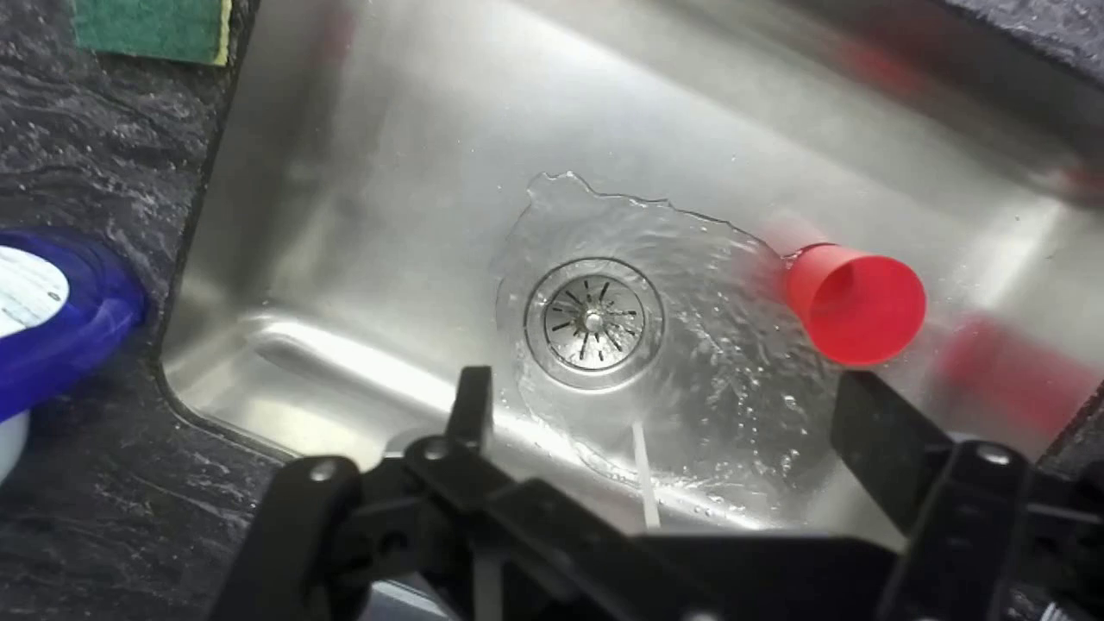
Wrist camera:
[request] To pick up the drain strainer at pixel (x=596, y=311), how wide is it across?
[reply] around 110 millimeters
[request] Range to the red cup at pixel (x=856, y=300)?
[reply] around 423 millimeters
